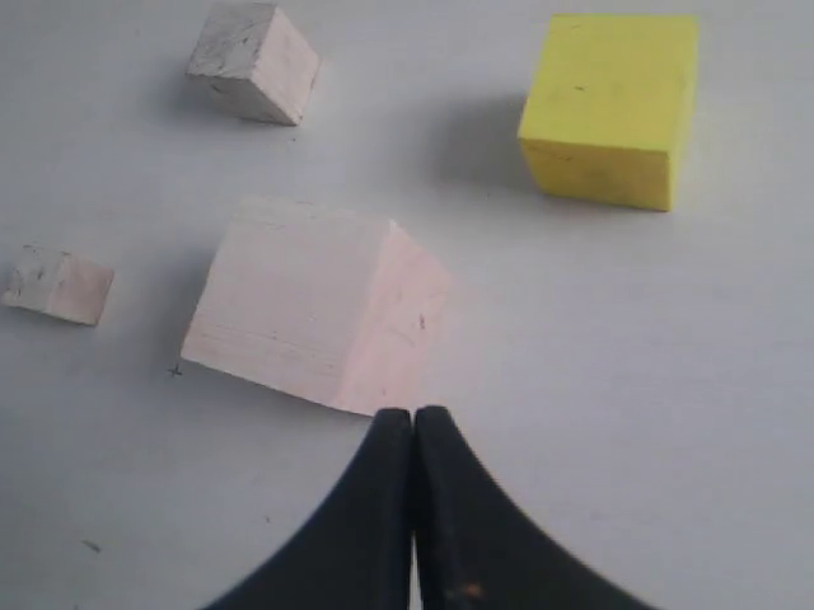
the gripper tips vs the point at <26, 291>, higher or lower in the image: lower
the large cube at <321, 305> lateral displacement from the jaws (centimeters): 3 left
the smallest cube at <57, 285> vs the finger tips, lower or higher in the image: higher
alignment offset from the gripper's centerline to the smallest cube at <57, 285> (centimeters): 21 left; 6 down
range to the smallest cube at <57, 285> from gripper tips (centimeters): 33
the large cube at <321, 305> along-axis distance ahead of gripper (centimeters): 14
